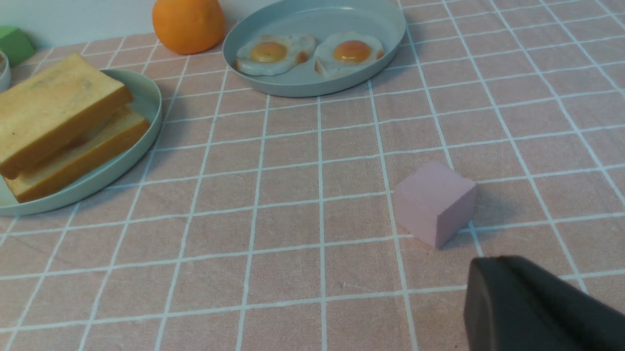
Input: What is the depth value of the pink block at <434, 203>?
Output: 11.4 inches
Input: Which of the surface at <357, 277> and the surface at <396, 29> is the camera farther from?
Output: the surface at <396, 29>
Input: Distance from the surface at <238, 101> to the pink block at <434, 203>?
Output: 11.2 inches
